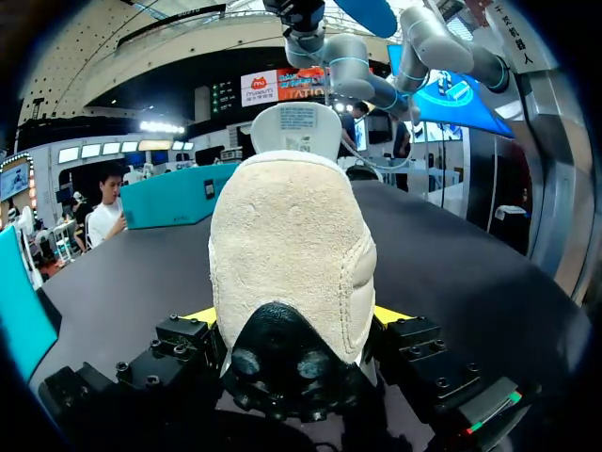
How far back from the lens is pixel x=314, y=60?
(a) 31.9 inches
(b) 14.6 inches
b
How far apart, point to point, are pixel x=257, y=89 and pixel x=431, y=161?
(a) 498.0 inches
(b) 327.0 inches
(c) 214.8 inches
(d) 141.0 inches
c
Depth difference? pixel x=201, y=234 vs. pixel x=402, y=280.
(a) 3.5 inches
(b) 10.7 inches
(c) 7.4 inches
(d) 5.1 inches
c
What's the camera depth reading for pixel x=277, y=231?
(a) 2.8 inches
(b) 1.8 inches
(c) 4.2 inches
a
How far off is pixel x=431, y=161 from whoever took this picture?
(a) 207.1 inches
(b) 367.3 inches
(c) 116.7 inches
c
